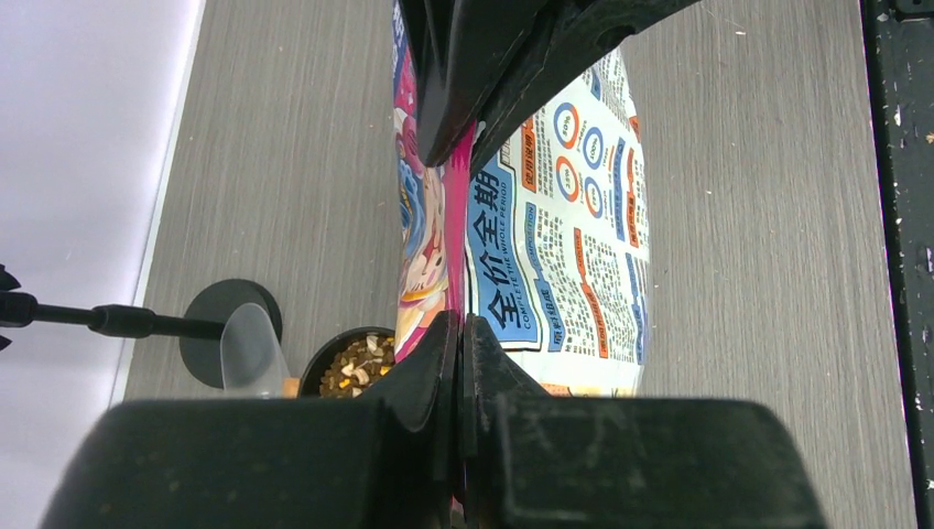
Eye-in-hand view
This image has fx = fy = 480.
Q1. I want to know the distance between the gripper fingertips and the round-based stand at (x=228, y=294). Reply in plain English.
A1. Measured from the fingertips, the round-based stand at (x=228, y=294) is 40.8 cm away.

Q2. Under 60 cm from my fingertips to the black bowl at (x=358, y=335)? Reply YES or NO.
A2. YES

